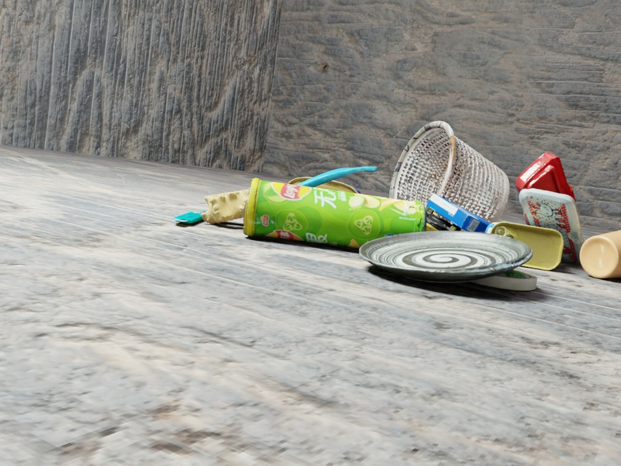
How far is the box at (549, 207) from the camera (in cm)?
90.7
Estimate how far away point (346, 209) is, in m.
0.700
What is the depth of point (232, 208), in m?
0.807
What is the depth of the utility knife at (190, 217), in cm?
79.9
